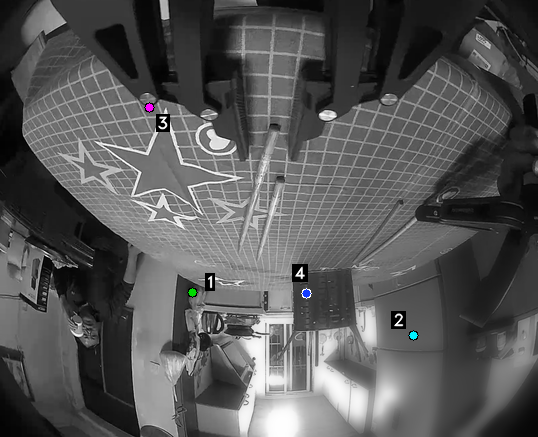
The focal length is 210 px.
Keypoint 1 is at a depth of 1302 millimeters.
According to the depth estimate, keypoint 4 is 434 millimeters from the camera.
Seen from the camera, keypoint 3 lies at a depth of 97 millimeters.
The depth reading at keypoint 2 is 673 millimeters.
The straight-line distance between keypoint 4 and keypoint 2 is 780 millimeters.
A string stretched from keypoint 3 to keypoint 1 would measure 1449 millimeters.
